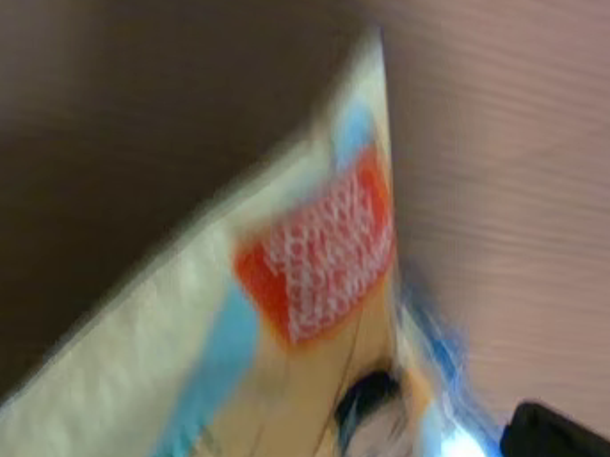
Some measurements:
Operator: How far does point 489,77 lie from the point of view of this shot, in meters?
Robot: Point 489,77 sits about 0.166 meters away.
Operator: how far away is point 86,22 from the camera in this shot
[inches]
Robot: Point 86,22 sits about 4.8 inches away.
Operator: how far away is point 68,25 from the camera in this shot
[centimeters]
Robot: 12.1 centimeters from the camera.
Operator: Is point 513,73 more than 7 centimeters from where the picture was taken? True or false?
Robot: true
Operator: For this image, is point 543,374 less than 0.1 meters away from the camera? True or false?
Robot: false
